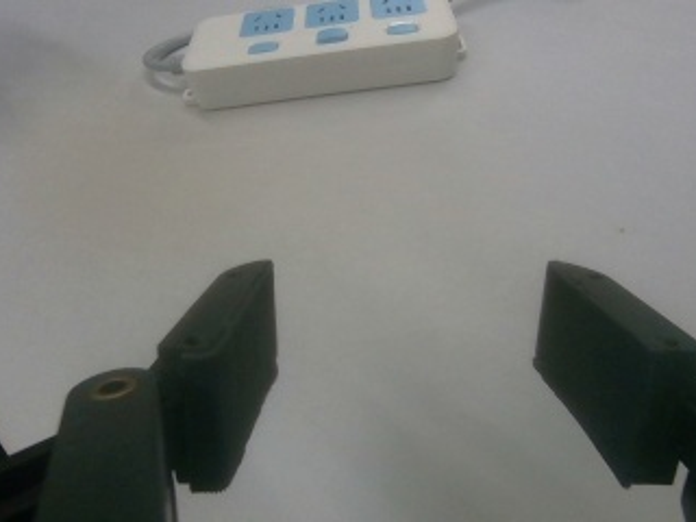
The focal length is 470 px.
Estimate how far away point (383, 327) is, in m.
0.188
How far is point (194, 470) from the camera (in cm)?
7.0
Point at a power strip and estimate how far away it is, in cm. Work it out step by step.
Location: (340, 46)
Opposite edges: (183, 66), (457, 31)
Span in pixels = √((457 - 183)² + (66 - 31)²) = 276 px
Real span ≈ 16.3 cm
Depth = focal length · real span / span in pixels = 470 · 16.3 / 276 = 27.8 cm
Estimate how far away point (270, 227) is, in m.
0.230
